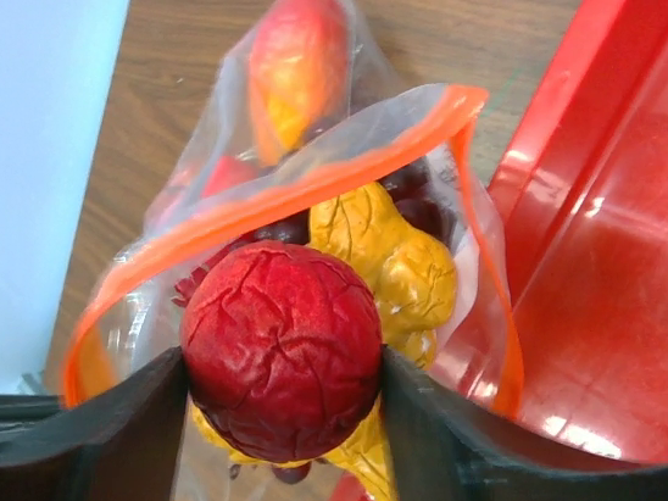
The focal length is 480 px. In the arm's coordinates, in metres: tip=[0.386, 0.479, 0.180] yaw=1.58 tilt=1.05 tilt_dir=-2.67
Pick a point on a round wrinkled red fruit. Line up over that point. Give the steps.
Round wrinkled red fruit: at (280, 348)
Going straight down, the gripper lands at: (283, 357)
Gap right in the image ≈ 0.016 m
Gap up in the image ≈ 0.005 m
Image right, in the arm's axes = (cos(yaw), sin(yaw)) = (cos(1.58), sin(1.58)) = (-0.009, 1.000)
Image up, in the arm's axes = (-sin(yaw), cos(yaw)) = (-1.000, -0.009)
Move = gap right * image right + gap up * image up = 0.016 * (-0.009, 1.000) + 0.005 * (-1.000, -0.009) = (-0.005, 0.016) m
Goal = tip + move = (0.386, 0.479) + (-0.005, 0.016) = (0.381, 0.495) m
Length of the move = sqrt((-0.005)^2 + 0.016^2) = 0.017 m
Lined up to begin with (within 0.02 m)? 0.017 < 0.02, so yes
